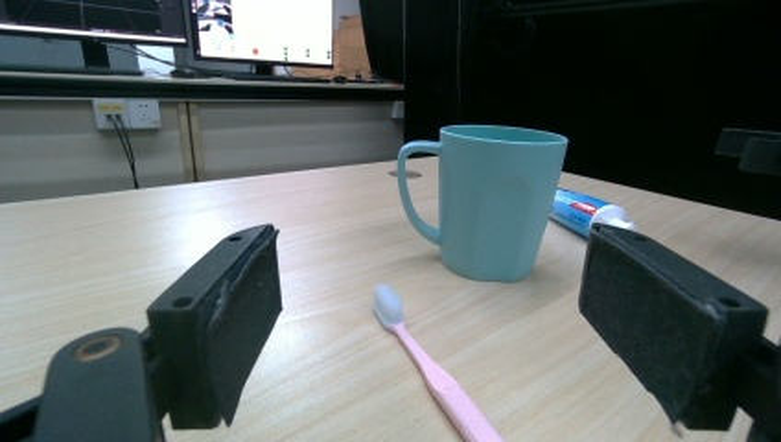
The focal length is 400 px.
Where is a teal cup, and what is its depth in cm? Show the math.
Pixel: (494, 197)
Opposite edges: (398, 189), (552, 211)
Apparent span = sqrt((552 - 398)^2 + (211 - 189)^2) = 156 px
Physical span ≈ 10.8 cm
Depth = focal length * physical span / apparent span = 400 * 10.8 / 156 = 27.7 cm
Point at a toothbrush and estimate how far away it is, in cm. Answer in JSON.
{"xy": [433, 374], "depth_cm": 18.8}
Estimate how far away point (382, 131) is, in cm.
188.1
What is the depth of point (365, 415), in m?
0.169
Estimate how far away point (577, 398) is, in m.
0.183
